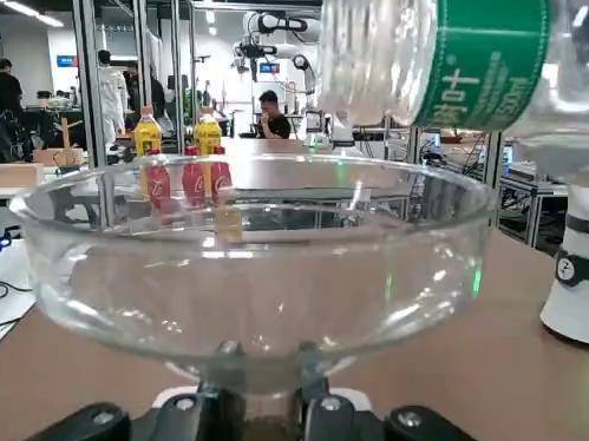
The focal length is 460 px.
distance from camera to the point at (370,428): 10.6 cm
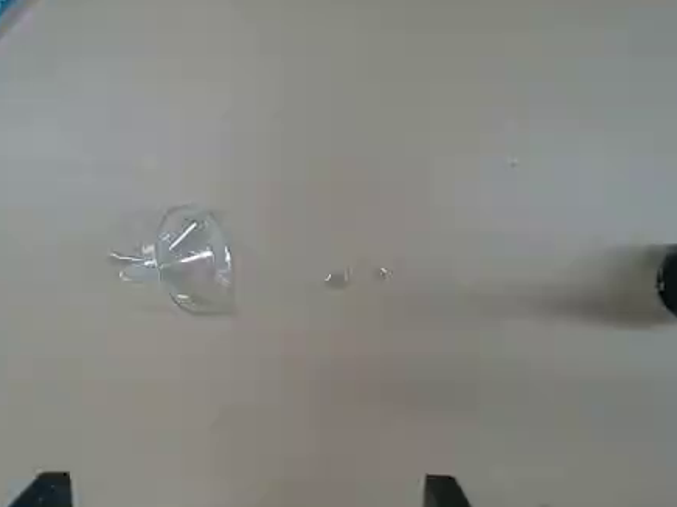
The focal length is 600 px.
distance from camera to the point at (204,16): 62.5 cm
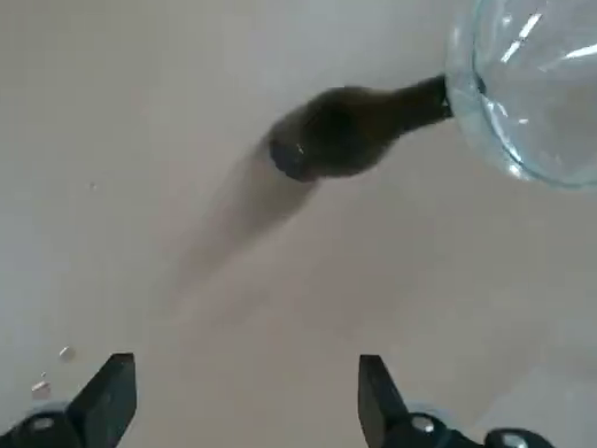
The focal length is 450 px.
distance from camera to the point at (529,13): 21.2 cm
